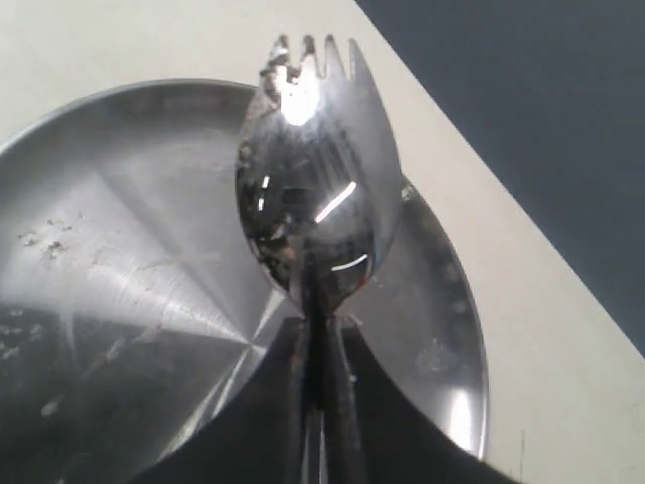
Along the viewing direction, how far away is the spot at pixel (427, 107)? 32 centimeters.
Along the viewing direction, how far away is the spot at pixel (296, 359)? 9 centimeters.
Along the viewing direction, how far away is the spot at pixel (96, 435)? 19 centimeters.
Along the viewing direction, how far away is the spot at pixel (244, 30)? 27 centimeters.
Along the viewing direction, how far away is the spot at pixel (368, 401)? 8 centimeters.
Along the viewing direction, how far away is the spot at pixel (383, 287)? 26 centimeters.
